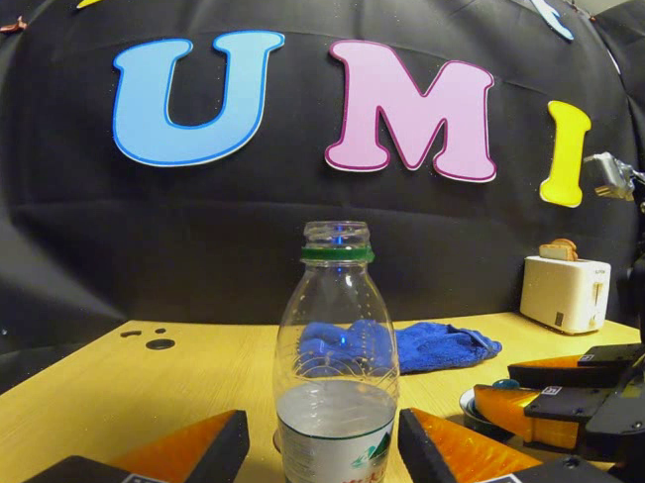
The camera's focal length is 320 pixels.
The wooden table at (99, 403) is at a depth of 26.9 centimetres.
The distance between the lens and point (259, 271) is 56.5 centimetres.
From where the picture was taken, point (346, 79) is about 49.5 centimetres away.
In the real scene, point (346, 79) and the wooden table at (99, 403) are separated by 66.3 centimetres, point to point.
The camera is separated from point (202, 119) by 47.5 centimetres.
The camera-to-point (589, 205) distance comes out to 60.8 centimetres.
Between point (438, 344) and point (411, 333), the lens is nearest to point (438, 344).
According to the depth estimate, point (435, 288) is 61.9 centimetres from the camera.
